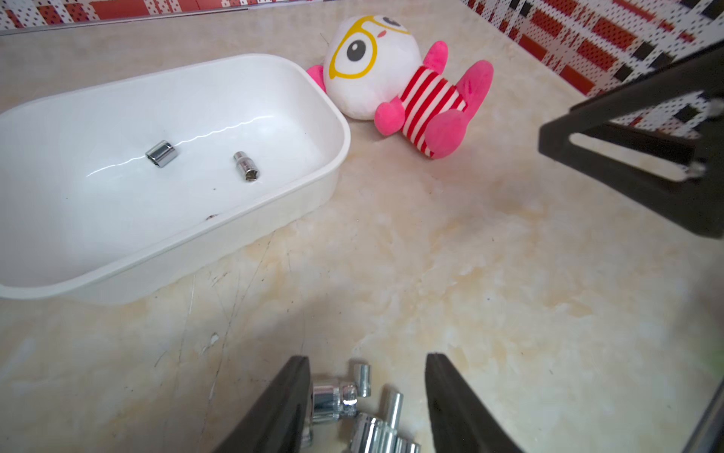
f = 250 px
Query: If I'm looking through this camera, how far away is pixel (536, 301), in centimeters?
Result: approximately 24.1 cm
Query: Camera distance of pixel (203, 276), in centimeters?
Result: approximately 21.3 cm
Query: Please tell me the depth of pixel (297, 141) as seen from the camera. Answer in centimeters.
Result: approximately 29.3 cm
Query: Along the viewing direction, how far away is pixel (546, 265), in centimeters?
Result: approximately 26.3 cm
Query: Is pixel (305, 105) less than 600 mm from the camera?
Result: yes
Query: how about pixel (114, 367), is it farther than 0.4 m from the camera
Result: no
